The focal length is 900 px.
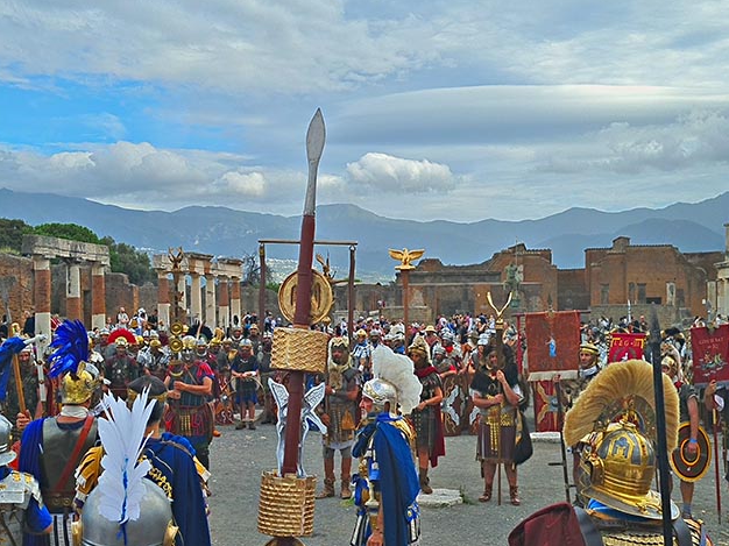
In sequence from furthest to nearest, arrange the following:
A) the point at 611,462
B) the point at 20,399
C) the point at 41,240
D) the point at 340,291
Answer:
the point at 340,291 > the point at 41,240 > the point at 20,399 > the point at 611,462

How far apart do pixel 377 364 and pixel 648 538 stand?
13.3 ft

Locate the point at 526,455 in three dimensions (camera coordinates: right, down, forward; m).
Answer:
(1.89, 2.14, 10.52)

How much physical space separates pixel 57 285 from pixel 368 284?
1159 inches

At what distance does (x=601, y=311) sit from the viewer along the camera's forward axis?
6705 cm

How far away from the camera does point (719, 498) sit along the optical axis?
9200 mm

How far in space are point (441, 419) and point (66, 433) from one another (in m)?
6.40

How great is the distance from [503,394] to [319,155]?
7874 mm

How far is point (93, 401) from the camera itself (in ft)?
19.6

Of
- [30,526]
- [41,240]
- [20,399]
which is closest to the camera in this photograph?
[30,526]

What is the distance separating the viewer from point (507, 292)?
5966 centimetres

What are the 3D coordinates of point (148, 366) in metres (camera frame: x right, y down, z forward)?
(-3.35, 1.45, 13.72)

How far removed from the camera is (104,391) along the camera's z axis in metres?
6.52

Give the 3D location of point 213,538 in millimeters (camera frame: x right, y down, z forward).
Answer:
(-1478, 2605, 8610)

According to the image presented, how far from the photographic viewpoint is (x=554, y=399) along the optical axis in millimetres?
16578

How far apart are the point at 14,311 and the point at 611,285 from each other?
46558mm

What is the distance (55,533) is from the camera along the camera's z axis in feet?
17.3

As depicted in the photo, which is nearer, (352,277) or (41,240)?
(352,277)

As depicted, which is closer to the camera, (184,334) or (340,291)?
(184,334)

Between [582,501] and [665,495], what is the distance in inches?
36.4

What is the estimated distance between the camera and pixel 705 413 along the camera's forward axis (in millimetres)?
10778

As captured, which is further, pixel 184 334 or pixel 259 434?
pixel 259 434

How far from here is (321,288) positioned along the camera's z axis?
3.50m
